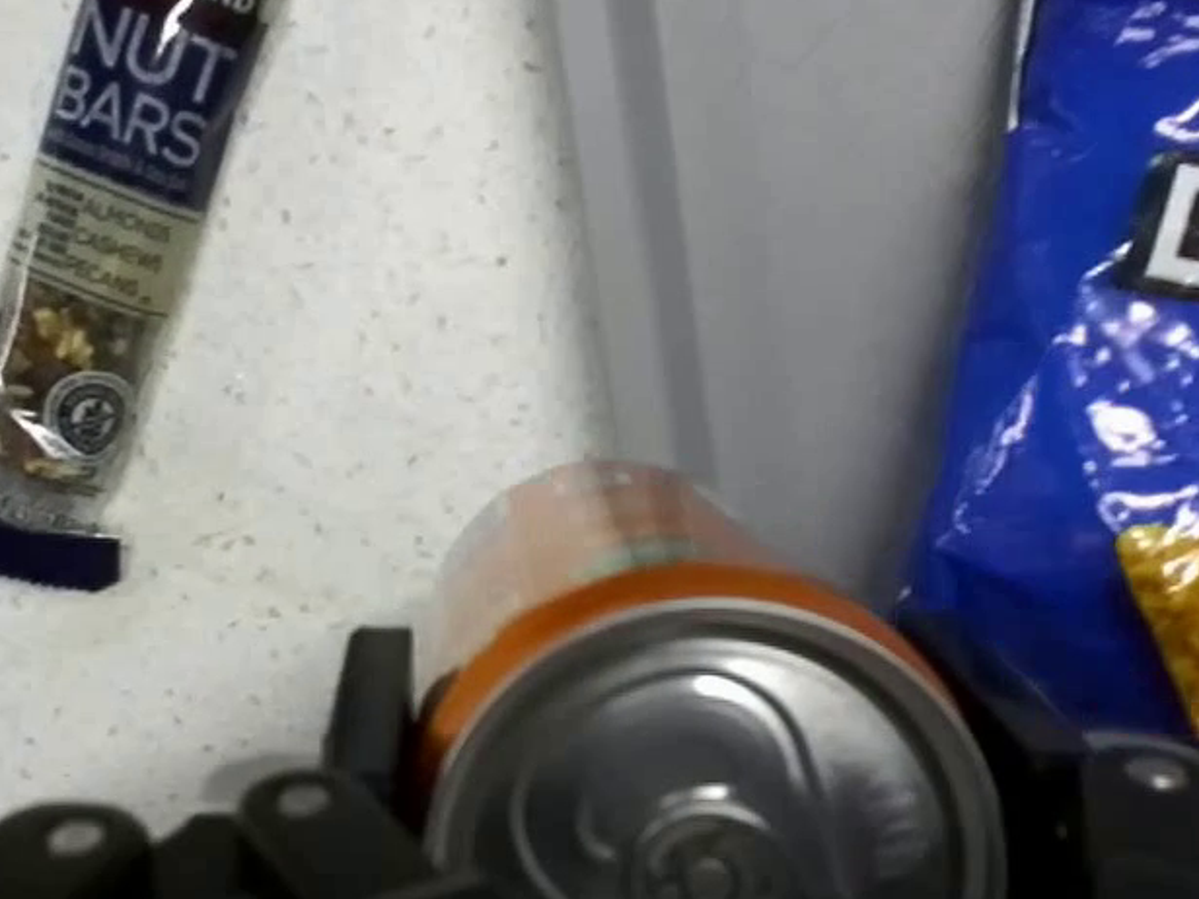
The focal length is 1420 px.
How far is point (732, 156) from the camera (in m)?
0.283
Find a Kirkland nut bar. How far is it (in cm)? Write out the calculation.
Position in the image: (121, 230)
Endpoints: (29, 182), (204, 235)
Apparent size = sqrt((204 - 29)^2 + (235 - 182)^2) = 183 px
Actual size: about 3.6 cm
Depth = focal length * actual size / apparent size = 1420 * 3.6 / 183 = 27.9 cm
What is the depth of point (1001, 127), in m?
0.277
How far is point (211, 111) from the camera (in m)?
0.278
